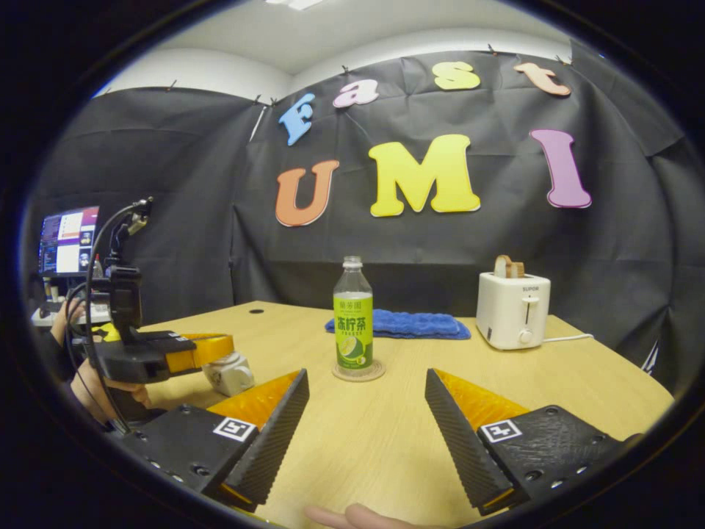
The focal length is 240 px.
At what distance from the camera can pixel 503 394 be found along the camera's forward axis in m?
0.24

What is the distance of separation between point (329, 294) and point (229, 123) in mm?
1326

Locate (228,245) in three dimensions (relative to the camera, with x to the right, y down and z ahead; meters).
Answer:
(-0.628, -0.110, 1.074)

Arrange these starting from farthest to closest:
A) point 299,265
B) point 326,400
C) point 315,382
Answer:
point 299,265
point 315,382
point 326,400

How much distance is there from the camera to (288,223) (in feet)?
3.10

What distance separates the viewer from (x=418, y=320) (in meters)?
0.58

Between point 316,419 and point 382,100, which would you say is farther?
point 382,100

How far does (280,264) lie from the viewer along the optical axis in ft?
3.14

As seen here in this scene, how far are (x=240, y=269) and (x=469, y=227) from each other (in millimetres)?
1012

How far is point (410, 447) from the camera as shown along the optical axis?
0.575ft

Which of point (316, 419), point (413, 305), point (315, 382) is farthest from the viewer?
point (413, 305)

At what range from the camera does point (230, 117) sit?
1.05 metres

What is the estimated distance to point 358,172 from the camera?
0.81 meters

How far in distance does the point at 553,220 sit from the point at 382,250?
559 millimetres

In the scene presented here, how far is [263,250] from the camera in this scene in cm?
99.8

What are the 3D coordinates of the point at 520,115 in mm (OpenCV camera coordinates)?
(563, -602, 496)

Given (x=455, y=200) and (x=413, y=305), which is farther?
(x=413, y=305)

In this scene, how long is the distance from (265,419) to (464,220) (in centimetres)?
70.6

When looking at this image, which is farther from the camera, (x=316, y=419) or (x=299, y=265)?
(x=299, y=265)

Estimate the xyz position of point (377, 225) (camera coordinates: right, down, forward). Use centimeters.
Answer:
(8.3, -14.8, 76.8)

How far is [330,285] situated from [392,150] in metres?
0.59

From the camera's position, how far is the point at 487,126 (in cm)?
56.7

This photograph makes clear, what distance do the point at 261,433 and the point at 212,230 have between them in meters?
1.20
